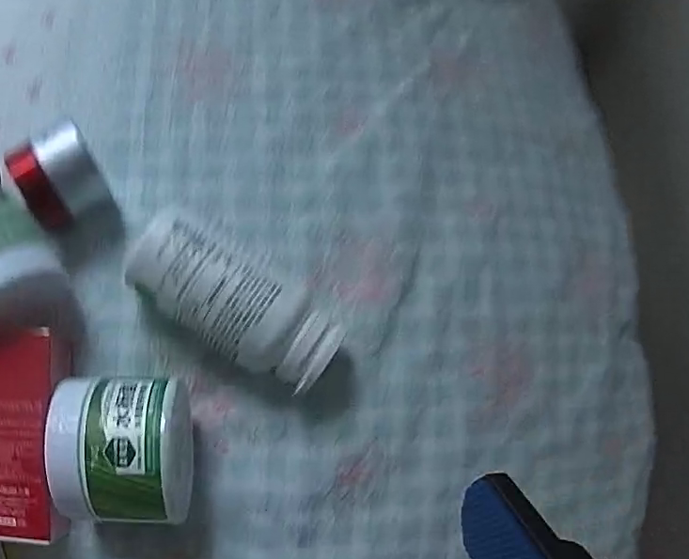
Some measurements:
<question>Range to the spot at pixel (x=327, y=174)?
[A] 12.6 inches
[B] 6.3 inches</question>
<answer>A</answer>
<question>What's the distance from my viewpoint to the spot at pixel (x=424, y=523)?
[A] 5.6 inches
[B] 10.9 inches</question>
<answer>B</answer>
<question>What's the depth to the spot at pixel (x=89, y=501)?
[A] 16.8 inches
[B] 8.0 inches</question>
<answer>B</answer>
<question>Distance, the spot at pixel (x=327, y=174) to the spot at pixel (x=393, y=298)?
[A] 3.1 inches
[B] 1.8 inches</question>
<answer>A</answer>
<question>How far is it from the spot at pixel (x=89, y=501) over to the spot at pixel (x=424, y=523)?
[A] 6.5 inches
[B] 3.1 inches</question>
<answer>A</answer>
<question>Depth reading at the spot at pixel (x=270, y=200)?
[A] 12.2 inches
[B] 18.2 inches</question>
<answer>A</answer>
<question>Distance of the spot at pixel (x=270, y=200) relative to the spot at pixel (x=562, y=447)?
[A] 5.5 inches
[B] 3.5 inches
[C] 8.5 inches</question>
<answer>C</answer>
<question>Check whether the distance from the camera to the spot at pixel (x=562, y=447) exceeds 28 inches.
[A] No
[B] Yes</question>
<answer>A</answer>
